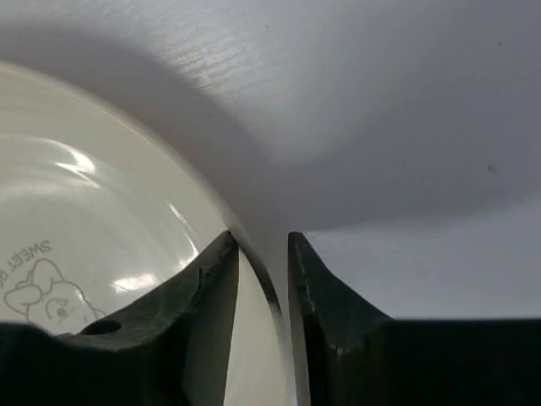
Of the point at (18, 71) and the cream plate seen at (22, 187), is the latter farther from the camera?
yes

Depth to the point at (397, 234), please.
roughly 15.0 centimetres

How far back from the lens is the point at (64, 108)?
roughly 14.2 centimetres

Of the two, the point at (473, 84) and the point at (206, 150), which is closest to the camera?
the point at (473, 84)

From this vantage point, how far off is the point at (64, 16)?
roughly 13.8 centimetres

